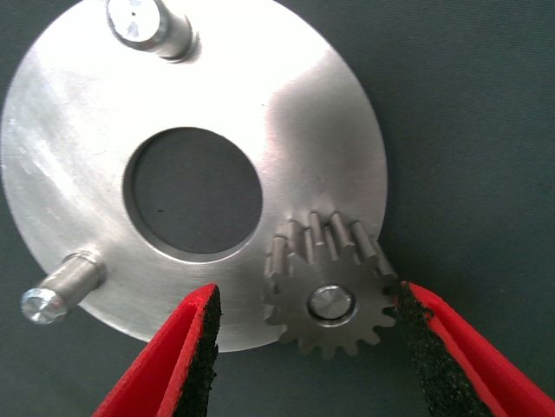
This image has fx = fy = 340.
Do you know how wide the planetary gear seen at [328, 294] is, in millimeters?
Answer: 35
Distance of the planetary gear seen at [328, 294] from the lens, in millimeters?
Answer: 98
